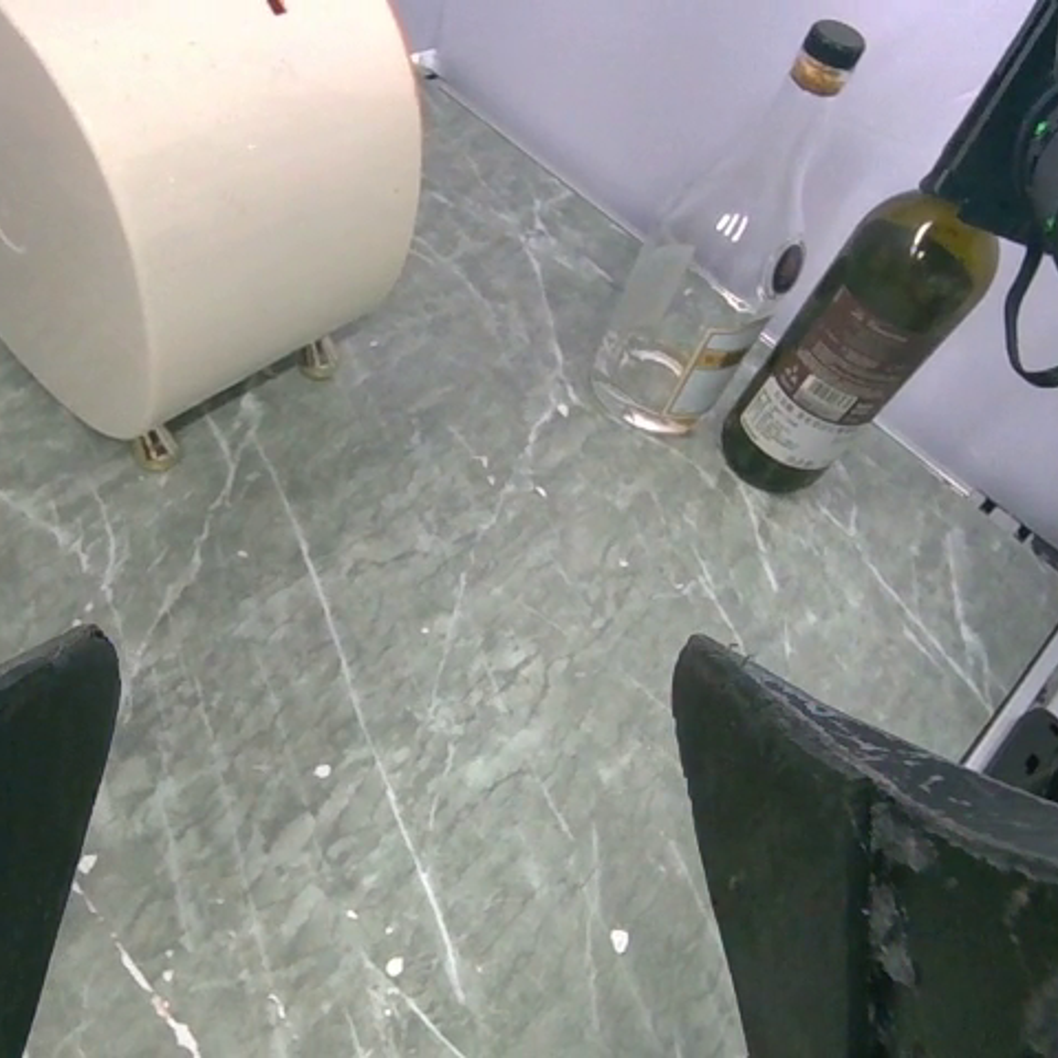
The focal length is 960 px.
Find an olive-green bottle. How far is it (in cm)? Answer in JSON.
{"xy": [904, 285], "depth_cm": 48.5}
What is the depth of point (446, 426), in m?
0.608
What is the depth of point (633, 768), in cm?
49.4
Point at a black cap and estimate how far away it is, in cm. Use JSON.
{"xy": [834, 42], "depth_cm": 46.1}
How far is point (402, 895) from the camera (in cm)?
43.4
